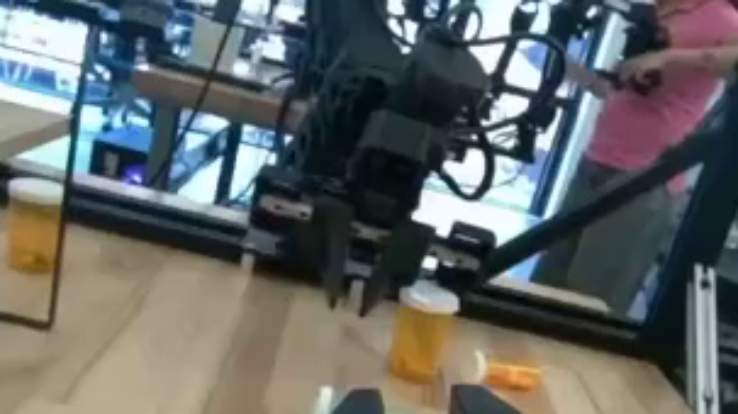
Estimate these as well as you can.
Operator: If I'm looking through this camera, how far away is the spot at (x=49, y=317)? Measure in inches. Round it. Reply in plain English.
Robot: I'd say 21 in.
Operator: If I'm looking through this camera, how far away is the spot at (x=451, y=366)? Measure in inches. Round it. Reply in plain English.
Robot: I'd say 25 in.
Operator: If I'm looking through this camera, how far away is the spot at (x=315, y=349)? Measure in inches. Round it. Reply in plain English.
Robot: I'd say 24 in.
